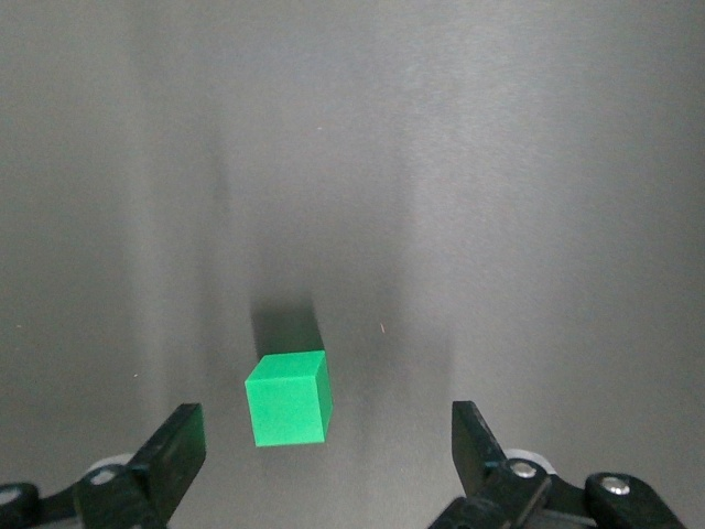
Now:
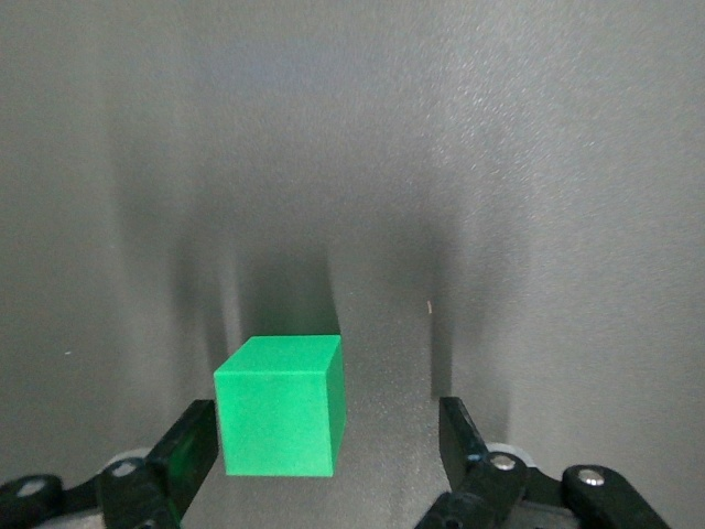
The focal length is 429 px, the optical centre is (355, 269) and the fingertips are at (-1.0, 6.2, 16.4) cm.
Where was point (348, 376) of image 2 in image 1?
[332, 378]
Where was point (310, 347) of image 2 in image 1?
[304, 360]
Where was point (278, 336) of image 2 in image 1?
[283, 354]
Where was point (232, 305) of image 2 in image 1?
[250, 335]
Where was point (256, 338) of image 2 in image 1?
[268, 356]
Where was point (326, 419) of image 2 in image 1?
[318, 407]
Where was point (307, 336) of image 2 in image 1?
[302, 352]
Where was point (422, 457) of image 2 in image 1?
[386, 429]
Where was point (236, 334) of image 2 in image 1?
[253, 354]
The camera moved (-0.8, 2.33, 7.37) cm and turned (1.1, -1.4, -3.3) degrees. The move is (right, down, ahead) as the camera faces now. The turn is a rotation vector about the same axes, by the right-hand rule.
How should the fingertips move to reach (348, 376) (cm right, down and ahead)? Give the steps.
Match in image 1: (332, 378)
Lens distortion: small
Without the rotation = (332, 378) rotated by (-1.1, 1.4, 3.3) degrees = (336, 385)
Shift in x = 336 - 348 = -12 px
Pixels from centre = 336 - 355 = -19 px
Depth = (focal length · move right - pixels from centre · move ahead) / shift = (429 · (-0.8) - (-19) · 7.37) / (-12) = (-343.2 - (-140.03)) / (-12) = -203.17 / (-12) = 16.9 cm
Right of the camera = (x - centre x) · depth / focal length = (348 - 355) · 16.9 / 429 = -0.3 cm
Down from the camera = (y - centre y) · depth / focal length = (376 - 269) · 16.9 / 429 = 4.2 cm
Offset = (right, down, depth) - fingertips = (-0.3, 4.2, 16.9) - (-1.0, 6.2, 16.4) = (0.7, -2.0, 0.5) cm
Would closing now pinch that exact spot? no
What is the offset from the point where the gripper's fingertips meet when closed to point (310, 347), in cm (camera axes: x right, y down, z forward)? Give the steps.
Match in image 1: (304, 360)
Lens distortion: small
Without the rotation = (304, 360) rotated by (-1.1, 1.4, 3.3) degrees = (309, 366)
Shift in y = 366 - 347 = 19 px
Pixels from centre = 366 - 269 = 97 px
Depth = (focal length · move down - pixels from centre · move ahead) / shift = (429 · 2.33 - 97 · 7.37) / 19 = (999.57 - 714.89) / 19 = 284.68 / 19 = 15.0 cm
Right of the camera = (x - centre x) · depth / focal length = (310 - 355) · 15.0 / 429 = -1.6 cm
Down from the camera = (y - centre y) · depth / focal length = (347 - 269) · 15.0 / 429 = 2.7 cm
Offset = (right, down, depth) - fingertips = (-1.6, 2.7, 15.0) - (-1.0, 6.2, 16.4) = (-0.6, -3.5, -1.4) cm
Would closing now pinch that exact spot? no
